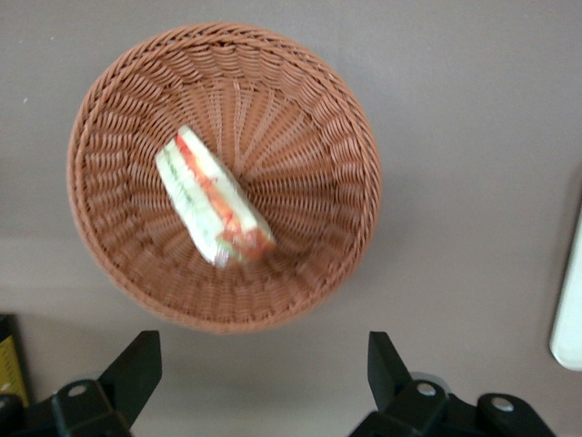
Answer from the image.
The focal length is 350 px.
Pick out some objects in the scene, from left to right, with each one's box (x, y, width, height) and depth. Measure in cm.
- brown wicker basket: [68, 23, 313, 309], 35.8 cm
- wrapped sandwich: [156, 126, 119, 141], 27.0 cm

